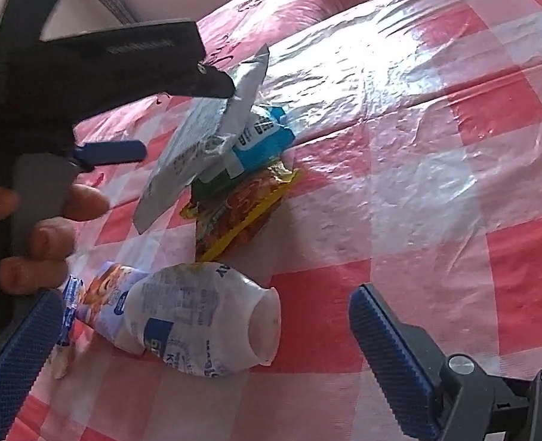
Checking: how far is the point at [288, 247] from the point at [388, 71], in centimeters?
15.4 centimeters
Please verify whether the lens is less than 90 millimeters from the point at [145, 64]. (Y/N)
N
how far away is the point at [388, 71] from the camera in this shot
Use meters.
0.250 meters
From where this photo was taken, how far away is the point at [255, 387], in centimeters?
15.8 centimeters
